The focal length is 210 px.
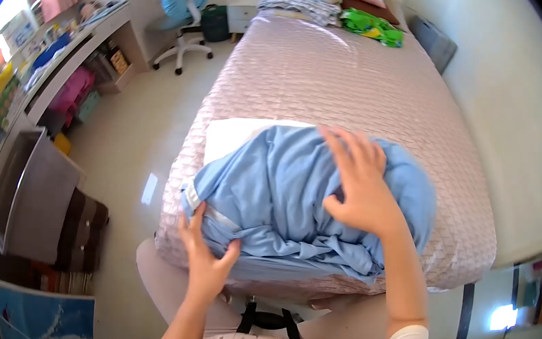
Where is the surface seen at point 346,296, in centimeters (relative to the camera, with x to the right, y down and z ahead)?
(24.7, 40.7, 55.5)

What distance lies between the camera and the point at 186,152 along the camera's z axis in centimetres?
50.6

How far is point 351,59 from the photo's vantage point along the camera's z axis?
2.486ft

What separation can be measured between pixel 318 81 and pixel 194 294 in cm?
69.9

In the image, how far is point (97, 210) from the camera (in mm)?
733

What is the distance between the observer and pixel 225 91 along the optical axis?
61.8cm

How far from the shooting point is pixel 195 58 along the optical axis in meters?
1.495

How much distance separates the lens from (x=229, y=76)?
65.6 cm

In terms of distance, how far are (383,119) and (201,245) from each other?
2.110 feet

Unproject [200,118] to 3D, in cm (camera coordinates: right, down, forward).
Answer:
(-20.0, -14.9, 56.4)

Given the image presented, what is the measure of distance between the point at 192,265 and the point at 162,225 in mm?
192

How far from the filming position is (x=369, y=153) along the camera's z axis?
29.1cm

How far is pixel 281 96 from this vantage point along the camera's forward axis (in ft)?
2.028

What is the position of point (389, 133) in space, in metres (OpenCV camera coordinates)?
(0.371, -0.118, 0.577)

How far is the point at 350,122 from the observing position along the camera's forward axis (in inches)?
23.17

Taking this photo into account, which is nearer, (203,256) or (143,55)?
(203,256)

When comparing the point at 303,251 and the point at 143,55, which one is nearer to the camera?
the point at 303,251

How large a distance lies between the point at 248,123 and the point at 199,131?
0.137 metres

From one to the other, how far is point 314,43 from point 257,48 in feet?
0.883

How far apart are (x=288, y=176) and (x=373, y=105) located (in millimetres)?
522
